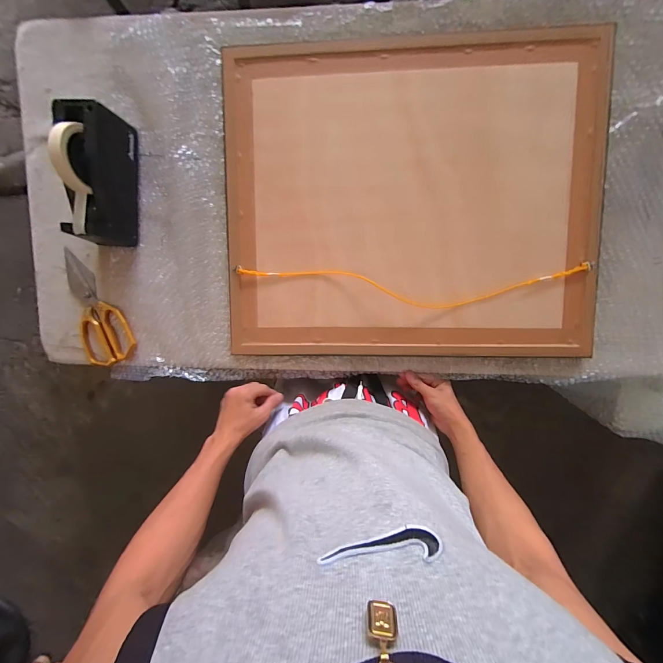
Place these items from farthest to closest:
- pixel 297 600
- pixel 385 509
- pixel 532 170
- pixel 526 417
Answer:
pixel 526 417
pixel 532 170
pixel 385 509
pixel 297 600

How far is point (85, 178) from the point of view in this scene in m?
0.494

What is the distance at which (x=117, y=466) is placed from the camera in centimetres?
165.9

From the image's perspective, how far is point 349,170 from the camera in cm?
52.9

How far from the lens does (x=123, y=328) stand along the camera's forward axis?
1.976 ft

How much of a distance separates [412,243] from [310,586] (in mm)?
480

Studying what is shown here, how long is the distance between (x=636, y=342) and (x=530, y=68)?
471 millimetres

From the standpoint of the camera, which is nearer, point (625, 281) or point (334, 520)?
point (334, 520)

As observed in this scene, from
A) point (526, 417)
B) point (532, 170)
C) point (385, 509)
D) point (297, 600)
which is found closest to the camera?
point (297, 600)

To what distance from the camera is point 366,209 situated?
1.771 ft

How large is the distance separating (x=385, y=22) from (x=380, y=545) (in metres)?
0.706

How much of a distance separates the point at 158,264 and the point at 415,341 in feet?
1.568

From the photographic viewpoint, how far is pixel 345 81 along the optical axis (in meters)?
0.513

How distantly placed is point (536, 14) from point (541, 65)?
8.3cm

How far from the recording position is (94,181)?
1.655 feet

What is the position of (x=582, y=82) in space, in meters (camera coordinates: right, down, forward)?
(0.383, -0.380, 0.492)

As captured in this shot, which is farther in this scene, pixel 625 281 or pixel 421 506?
pixel 625 281

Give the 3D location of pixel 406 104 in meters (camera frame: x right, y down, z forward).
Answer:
(0.118, -0.356, 0.506)

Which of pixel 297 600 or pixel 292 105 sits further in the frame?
pixel 292 105

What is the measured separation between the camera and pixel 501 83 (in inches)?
19.55

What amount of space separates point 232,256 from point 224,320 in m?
0.116

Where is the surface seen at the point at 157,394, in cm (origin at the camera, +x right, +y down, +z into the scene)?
(-87.5, 31.6, 162.2)

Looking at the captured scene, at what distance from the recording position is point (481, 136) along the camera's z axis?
50.4 centimetres
